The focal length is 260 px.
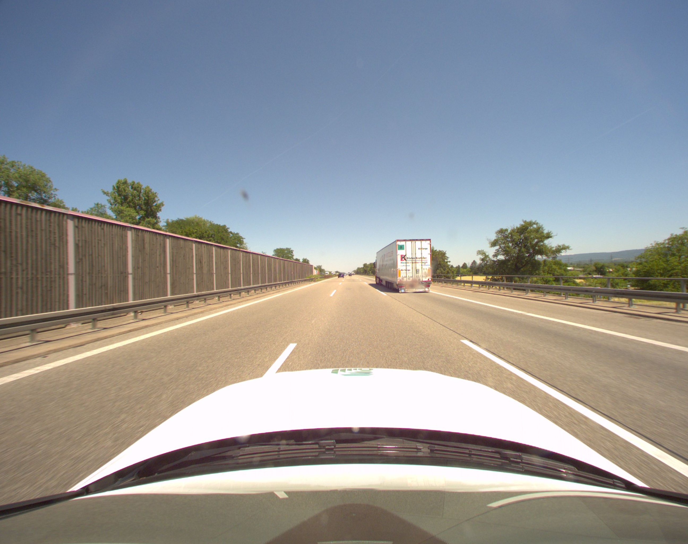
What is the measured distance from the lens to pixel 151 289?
416 inches

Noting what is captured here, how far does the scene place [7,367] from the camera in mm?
4489

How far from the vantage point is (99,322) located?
8166mm

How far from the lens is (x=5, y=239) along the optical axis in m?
6.12

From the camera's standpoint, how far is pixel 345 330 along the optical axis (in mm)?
6842

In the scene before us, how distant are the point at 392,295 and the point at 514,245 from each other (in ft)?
178

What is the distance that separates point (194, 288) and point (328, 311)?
801 cm

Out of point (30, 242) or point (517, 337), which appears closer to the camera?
point (517, 337)

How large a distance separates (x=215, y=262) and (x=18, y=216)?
372 inches

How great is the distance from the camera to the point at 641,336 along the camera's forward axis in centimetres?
575

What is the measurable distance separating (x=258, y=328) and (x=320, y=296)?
10.00 m

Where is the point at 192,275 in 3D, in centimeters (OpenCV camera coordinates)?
(-817, 24, 1345)

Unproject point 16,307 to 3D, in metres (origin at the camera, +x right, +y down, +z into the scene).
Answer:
(-8.09, 0.89, 6.27)

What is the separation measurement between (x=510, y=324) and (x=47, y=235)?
12.9 metres

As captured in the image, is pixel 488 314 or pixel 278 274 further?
pixel 278 274

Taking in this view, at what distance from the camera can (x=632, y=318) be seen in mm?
7702

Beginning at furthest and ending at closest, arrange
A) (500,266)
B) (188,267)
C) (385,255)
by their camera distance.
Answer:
(500,266), (385,255), (188,267)

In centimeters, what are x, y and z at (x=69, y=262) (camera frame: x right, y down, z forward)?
(-812, -24, 748)

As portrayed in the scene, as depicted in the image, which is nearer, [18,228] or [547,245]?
[18,228]

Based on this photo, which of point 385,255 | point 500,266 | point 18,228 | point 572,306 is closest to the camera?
point 18,228

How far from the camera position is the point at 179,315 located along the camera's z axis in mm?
9315

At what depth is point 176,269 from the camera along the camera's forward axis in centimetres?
1214

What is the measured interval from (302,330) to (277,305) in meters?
6.13
